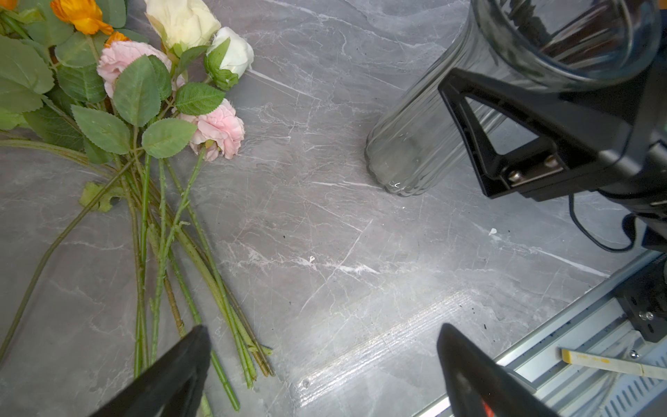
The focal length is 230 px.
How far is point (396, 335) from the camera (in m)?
0.280
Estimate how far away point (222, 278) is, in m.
0.274
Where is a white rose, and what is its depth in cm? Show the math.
Position in the image: (230, 57)
Edge pixels: (211, 76), (242, 38)
Size in the image = √((242 − 211)² + (76 − 38)²) = 49 px
Physical size ≈ 5.8 cm
Depth = focal length × physical size / size in the image = 230 × 5.8 / 49 = 27.2 cm
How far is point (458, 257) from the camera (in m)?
0.308
